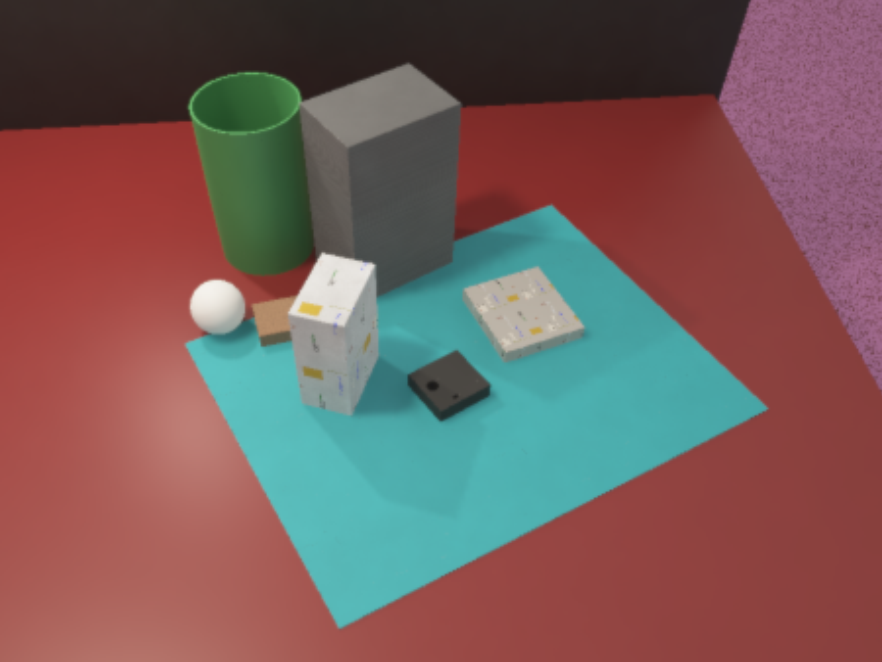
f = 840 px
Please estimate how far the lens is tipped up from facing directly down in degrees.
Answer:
44 deg
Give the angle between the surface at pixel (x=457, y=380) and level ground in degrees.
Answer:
0 deg
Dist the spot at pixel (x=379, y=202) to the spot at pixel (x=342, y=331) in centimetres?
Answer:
20.5 cm
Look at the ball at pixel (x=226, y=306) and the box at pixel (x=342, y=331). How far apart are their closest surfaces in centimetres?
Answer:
11.1 cm
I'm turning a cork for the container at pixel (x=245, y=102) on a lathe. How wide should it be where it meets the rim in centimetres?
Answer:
12.6 cm
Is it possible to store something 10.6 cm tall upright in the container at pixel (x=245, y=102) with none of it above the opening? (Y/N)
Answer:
Y
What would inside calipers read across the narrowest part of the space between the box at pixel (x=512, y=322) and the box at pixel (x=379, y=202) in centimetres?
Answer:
6.6 cm
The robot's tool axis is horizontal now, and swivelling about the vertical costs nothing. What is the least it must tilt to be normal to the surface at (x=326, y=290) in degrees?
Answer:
90 deg
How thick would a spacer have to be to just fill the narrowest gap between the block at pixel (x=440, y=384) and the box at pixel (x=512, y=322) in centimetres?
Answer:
4.7 cm
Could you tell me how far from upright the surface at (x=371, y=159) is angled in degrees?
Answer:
0 deg
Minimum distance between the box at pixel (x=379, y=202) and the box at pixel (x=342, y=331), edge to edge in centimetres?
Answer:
7.4 cm
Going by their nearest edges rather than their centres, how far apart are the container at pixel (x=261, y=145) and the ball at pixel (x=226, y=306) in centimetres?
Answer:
6.8 cm
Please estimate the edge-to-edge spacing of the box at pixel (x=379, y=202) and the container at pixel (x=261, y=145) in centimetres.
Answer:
1.3 cm
